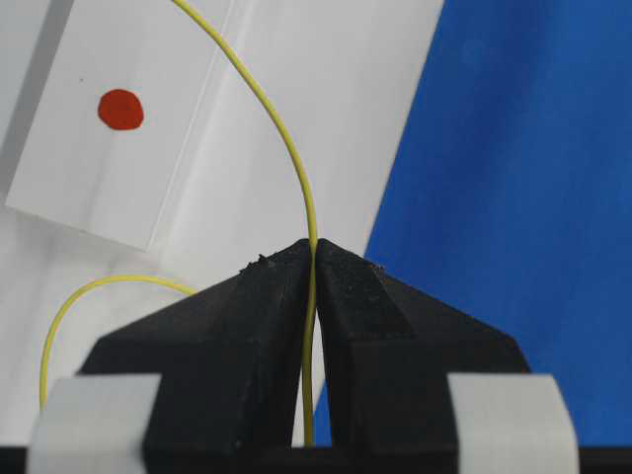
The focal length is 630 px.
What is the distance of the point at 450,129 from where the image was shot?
0.286 metres

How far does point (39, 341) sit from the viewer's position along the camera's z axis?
0.239 m

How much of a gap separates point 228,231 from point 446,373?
19.1 centimetres

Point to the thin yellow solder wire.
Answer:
(290, 146)

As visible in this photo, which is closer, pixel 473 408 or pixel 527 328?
pixel 473 408

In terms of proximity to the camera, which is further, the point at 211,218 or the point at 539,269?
the point at 539,269

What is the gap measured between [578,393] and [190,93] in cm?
22.0

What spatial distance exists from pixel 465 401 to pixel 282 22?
22.2 cm

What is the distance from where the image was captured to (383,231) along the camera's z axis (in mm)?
276

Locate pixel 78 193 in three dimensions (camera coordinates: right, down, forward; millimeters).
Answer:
(-85, -15, 237)

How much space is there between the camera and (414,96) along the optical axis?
11.11 inches

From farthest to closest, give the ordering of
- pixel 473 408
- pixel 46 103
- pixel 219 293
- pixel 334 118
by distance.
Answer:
pixel 334 118, pixel 46 103, pixel 219 293, pixel 473 408

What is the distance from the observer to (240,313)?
91mm

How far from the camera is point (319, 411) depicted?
27.9 centimetres

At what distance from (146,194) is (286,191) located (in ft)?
0.186

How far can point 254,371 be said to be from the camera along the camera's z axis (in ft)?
0.234

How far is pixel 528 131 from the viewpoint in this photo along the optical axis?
29.3cm

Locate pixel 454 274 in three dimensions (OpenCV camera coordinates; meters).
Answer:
(0.067, 0.018, 0.282)
